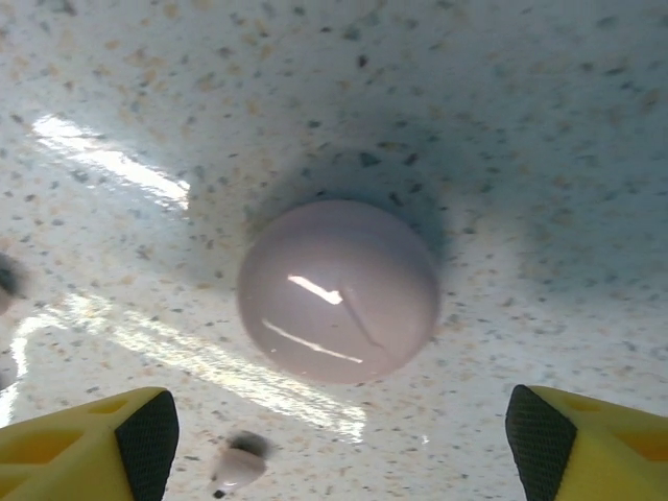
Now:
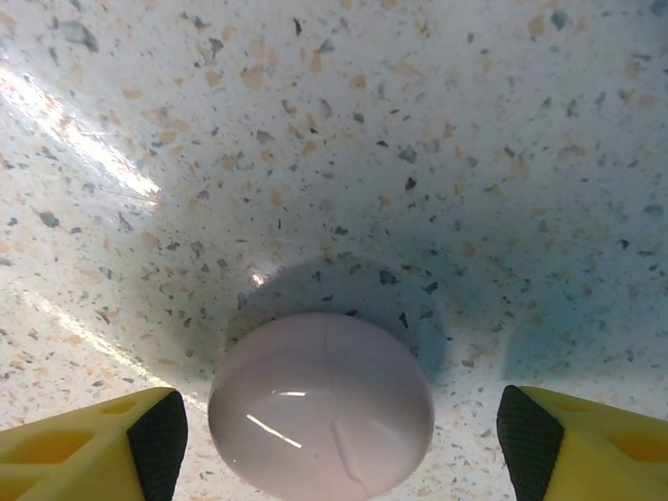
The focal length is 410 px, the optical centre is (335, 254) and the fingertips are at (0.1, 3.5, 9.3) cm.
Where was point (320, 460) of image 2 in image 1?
[339, 329]
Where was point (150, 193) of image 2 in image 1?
[150, 130]
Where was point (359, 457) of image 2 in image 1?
[376, 324]
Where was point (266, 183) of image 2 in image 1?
[239, 95]
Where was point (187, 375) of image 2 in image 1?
[223, 295]
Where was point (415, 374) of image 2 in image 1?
[416, 245]
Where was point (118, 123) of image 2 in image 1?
[108, 74]
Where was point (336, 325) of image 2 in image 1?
[328, 208]
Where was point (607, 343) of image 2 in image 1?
[604, 179]
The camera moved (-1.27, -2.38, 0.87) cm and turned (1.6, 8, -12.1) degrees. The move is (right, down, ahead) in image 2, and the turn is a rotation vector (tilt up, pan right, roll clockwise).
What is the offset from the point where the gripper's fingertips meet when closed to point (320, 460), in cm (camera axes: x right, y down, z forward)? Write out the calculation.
Match in image 1: (339, 329)
Lens distortion: small
Without the rotation = (339, 329) rotated by (-1.6, -8, 12.1) degrees = (264, 335)
Shift in y = 335 - 460 = -125 px
Pixels from centre = 335 - 254 = 81 px
Depth = (focal length * move down - pixels from centre * move ahead) / shift = (410 * (-2.38) - 81 * 0.87) / (-125) = (-975.8 - 70.47) / (-125) = -1046.27 / (-125) = 8.4 cm
Right of the camera = (x - centre x) * depth / focal length = (320 - 335) * 8.4 / 410 = -0.3 cm
Down from the camera = (y - centre y) * depth / focal length = (460 - 254) * 8.4 / 410 = 4.2 cm
Offset = (right, down, depth) - fingertips = (-0.3, 4.2, 8.4) - (0.1, 3.5, 9.3) = (-0.4, 0.7, -0.9) cm
Between the fingers? yes
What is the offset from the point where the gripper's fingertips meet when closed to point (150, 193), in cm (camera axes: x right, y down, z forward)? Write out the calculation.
Match in image 1: (150, 130)
Lens distortion: small
Without the rotation = (150, 130) rotated by (-1.6, -8, 12.1) degrees = (111, 90)
Shift in y = 90 - 193 = -103 px
Pixels from centre = 90 - 254 = -164 px
Depth = (focal length * move down - pixels from centre * move ahead) / shift = (410 * (-2.38) - (-164) * 0.87) / (-103) = (-975.8 - (-142.68)) / (-103) = -833.12 / (-103) = 8.1 cm
Right of the camera = (x - centre x) * depth / focal length = (150 - 335) * 8.1 / 410 = -3.7 cm
Down from the camera = (y - centre y) * depth / focal length = (193 - 254) * 8.1 / 410 = -1.2 cm
Offset = (right, down, depth) - fingertips = (-3.7, -1.2, 8.1) - (0.1, 3.5, 9.3) = (-3.8, -4.7, -1.2) cm
Between the fingers? no
